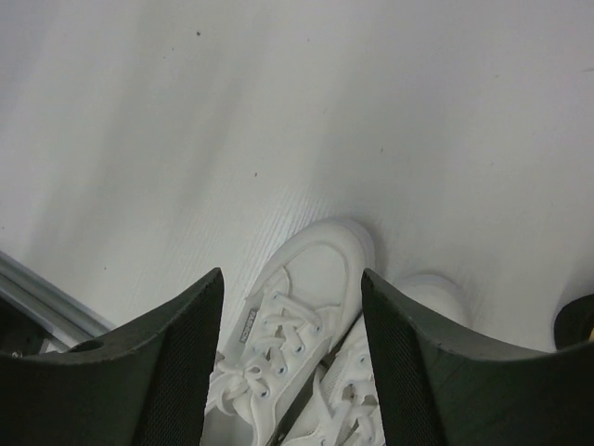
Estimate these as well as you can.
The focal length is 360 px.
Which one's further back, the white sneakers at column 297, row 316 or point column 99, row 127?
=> Point column 99, row 127 is farther.
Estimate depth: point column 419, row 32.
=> I'd estimate 31.3 cm.
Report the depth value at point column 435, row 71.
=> I'd estimate 30.7 cm.
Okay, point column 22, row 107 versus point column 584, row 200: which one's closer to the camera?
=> That's point column 584, row 200.
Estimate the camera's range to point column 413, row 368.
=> Estimated at 8.0 cm.
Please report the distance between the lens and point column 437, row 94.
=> Approximately 30.5 cm.
